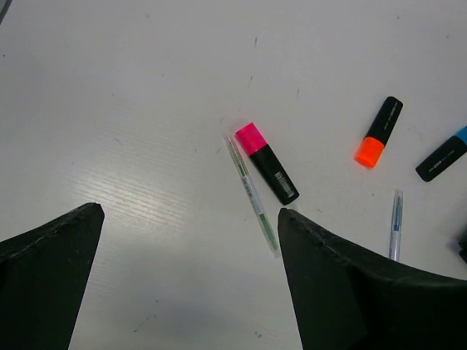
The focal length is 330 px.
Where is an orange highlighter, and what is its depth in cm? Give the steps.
Location: (371, 148)
Endpoints: (370, 127), (389, 136)
Apparent span = √((389 − 370)² + (136 − 127)²) = 21 px
Actual span ≈ 2.6 cm
Depth = focal length × actual span ÷ apparent span = 330 × 2.6 ÷ 21 = 40.9 cm
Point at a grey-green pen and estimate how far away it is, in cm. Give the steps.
Location: (231, 145)
Endpoints: (228, 137), (278, 255)
Apparent span = √((278 − 228)² + (255 − 137)²) = 128 px
Actual span ≈ 15.0 cm
Depth = focal length × actual span ÷ apparent span = 330 × 15.0 ÷ 128 = 38.7 cm
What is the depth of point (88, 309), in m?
0.336
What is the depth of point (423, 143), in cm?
43.4
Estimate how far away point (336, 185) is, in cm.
40.3
